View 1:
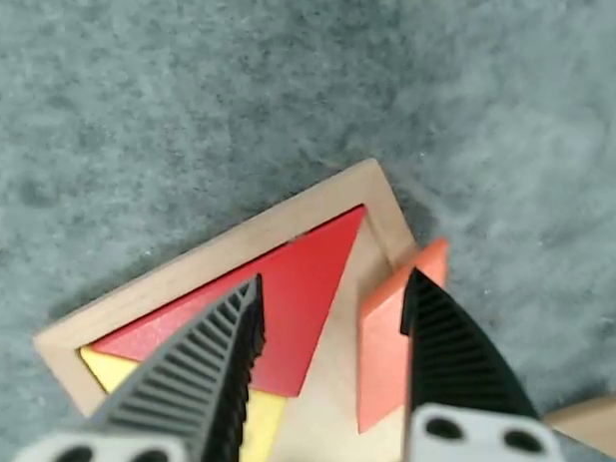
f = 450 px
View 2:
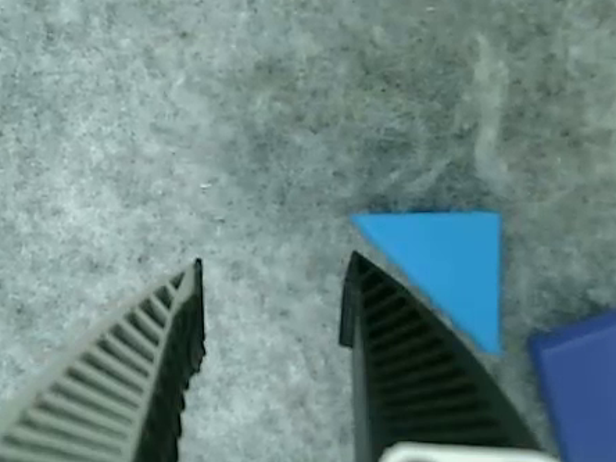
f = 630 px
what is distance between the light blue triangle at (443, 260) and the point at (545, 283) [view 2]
3.0 centimetres
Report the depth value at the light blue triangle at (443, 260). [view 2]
14.4 centimetres
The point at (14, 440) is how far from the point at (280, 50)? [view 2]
9.4 centimetres
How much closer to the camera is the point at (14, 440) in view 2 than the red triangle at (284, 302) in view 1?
5.7 centimetres
